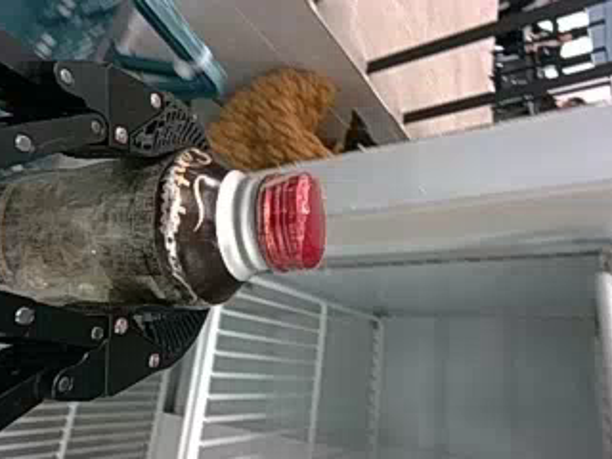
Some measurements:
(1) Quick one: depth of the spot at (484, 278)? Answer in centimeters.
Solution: 33.0 cm.
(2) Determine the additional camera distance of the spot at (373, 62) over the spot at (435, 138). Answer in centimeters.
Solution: 97.1 cm.
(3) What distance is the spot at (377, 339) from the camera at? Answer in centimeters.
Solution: 60.9 cm.
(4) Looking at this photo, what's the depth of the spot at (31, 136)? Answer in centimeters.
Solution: 10.3 cm.
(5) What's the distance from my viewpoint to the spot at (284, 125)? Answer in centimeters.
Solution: 107.9 cm.
